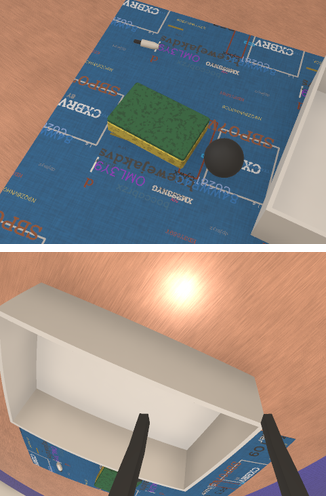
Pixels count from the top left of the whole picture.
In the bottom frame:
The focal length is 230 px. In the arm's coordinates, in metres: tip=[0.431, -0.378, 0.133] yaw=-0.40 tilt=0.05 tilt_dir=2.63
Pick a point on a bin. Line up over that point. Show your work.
Bin: at (114, 400)
Where the gripper would land: (206, 350)
Offset right in the image ~ -0.105 m
Offset up in the image ~ -0.069 m
Image right, in the arm's axes = (cos(yaw), sin(yaw)) = (cos(-0.40), sin(-0.40)) = (0.921, -0.389)
Image up, in the arm's axes = (-sin(yaw), cos(yaw)) = (0.389, 0.921)
Move = offset right * image right + offset up * image up = -0.105 * (0.921, -0.389) + (-0.069) * (0.389, 0.921) = (-0.124, -0.023) m
New position = tip + move = (0.431, -0.378) + (-0.124, -0.023) = (0.307, -0.401) m
Length of the move = sqrt((-0.124)**2 + (-0.023)**2) = 0.126 m
Already lined up (within 0.02 m)? 0.126 >= 0.02, so no
